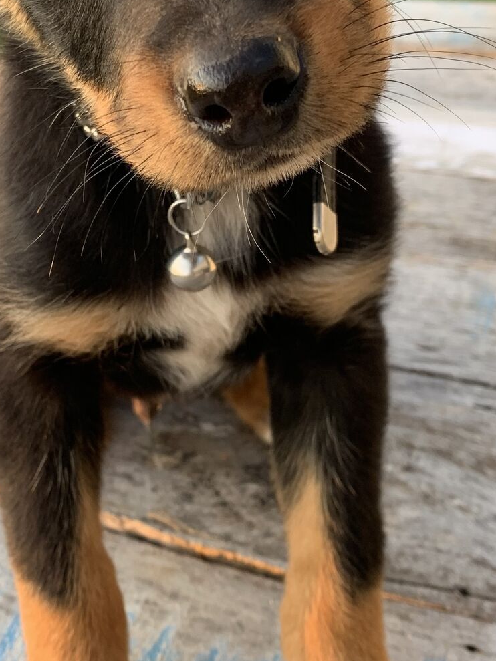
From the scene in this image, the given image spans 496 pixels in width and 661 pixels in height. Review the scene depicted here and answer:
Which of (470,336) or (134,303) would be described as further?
(470,336)

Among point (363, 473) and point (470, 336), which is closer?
point (363, 473)

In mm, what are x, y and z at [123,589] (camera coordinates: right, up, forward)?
(-237, -482, 2008)

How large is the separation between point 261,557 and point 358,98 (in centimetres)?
95

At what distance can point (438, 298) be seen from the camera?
109 inches

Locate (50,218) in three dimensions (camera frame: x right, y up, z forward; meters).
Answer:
(-0.34, 0.19, 1.78)

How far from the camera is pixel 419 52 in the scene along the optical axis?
1808 mm

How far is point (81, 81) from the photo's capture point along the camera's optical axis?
1.71m

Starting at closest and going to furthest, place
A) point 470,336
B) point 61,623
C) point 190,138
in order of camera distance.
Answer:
point 190,138 < point 61,623 < point 470,336

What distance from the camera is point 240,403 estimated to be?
2385 mm

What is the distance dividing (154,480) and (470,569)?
0.66 meters

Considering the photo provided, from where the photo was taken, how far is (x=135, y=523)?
2125 millimetres

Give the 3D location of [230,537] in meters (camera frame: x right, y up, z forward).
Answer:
(-0.04, -0.40, 2.09)

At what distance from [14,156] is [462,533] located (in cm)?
113

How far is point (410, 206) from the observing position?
10.4 feet

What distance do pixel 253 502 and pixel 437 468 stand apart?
39 centimetres

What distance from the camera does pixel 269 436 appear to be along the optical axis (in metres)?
2.26

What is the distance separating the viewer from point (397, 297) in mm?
2769

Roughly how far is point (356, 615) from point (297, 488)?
0.24 m

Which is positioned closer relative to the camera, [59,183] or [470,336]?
[59,183]

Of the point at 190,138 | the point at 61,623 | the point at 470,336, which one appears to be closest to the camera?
the point at 190,138

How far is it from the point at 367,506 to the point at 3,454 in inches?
25.0

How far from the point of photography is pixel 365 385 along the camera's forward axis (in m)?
1.90
